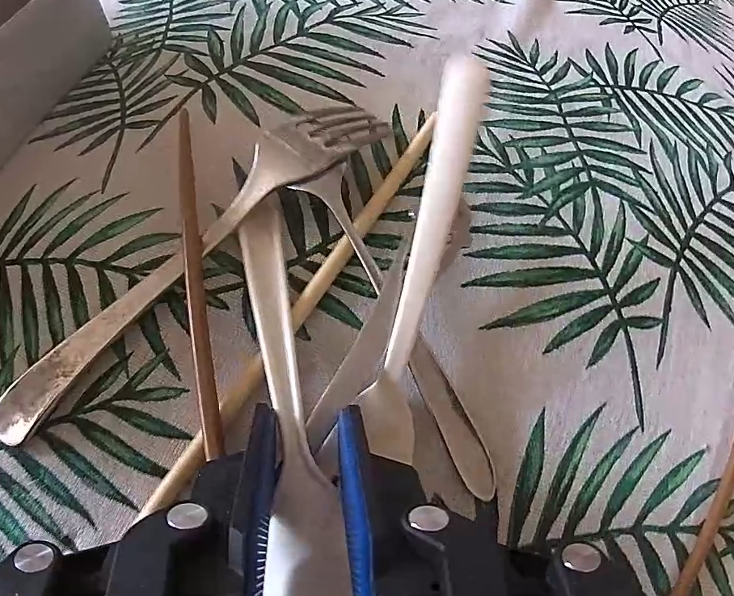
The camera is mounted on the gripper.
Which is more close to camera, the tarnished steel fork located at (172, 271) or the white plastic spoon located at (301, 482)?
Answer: white plastic spoon
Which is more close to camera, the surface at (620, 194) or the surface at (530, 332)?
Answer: surface at (530, 332)
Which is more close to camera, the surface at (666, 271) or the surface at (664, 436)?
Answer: surface at (664, 436)
